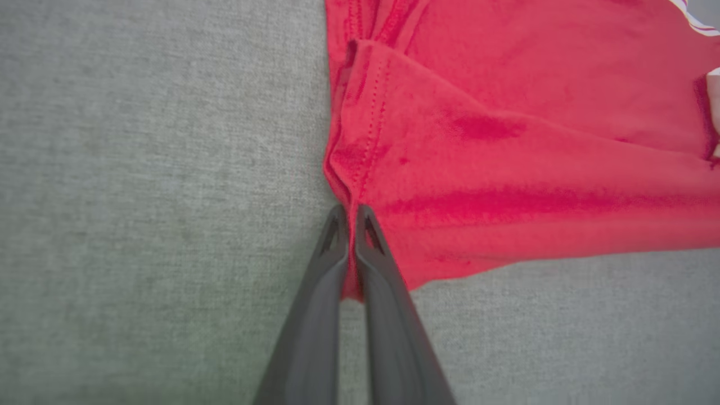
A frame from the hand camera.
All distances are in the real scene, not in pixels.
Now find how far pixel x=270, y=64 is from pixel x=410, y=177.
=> 3 in
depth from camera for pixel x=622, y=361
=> 5 in
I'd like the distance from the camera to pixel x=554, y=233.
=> 5 in
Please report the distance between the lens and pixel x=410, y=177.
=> 4 in
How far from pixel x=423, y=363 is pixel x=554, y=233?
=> 4 in
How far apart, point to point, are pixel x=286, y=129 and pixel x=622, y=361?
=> 8 in
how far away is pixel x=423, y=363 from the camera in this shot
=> 2 in
